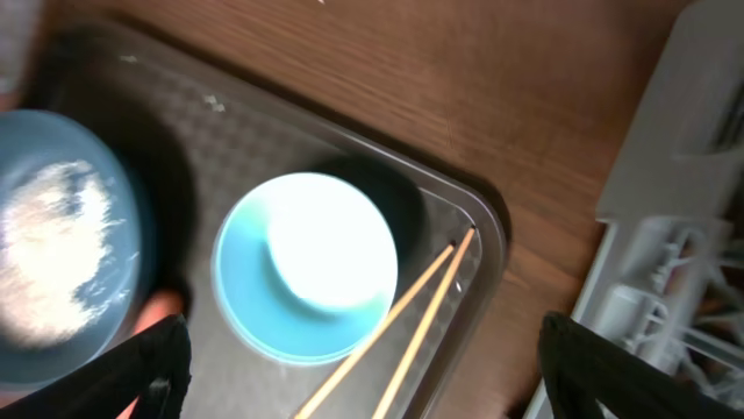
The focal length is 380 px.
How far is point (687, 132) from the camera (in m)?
0.203
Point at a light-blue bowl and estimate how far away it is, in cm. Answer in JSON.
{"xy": [303, 335], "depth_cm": 25.9}
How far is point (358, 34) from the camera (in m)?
0.287
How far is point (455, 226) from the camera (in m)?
0.271
